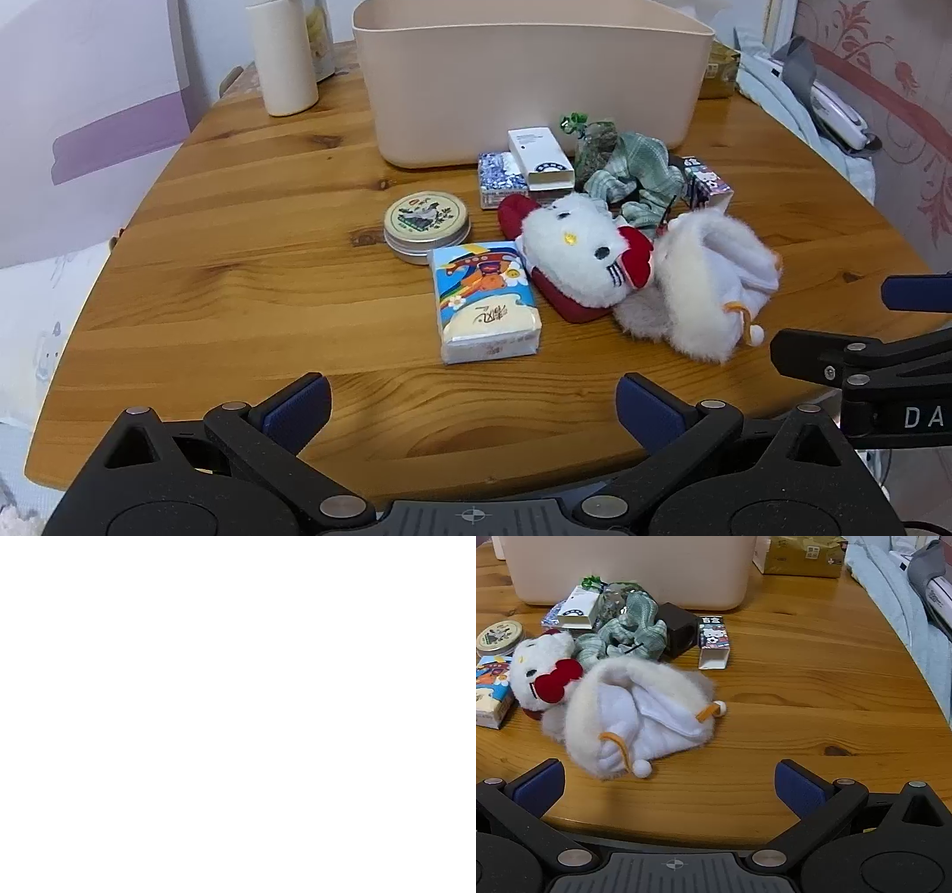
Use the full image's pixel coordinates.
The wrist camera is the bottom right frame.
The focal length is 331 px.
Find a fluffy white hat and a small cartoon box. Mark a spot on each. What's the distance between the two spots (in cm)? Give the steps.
Fluffy white hat: pixel (641, 711), depth ≈ 20.8 cm
Small cartoon box: pixel (712, 642), depth ≈ 27.3 cm
Offset across the image ≈ 7.4 cm
Depth offset = 27.3 - 20.8 = 6.5 cm
Total distance = √(offset across the image² + depth offset²) = √(7.4² + 6.5²) = 9.8 cm
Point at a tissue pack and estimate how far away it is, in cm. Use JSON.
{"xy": [485, 694], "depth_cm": 22.6}
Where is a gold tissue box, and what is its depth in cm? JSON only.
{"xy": [802, 554], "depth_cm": 40.4}
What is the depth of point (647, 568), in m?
0.304
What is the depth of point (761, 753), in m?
0.220
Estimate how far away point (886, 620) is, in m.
0.363
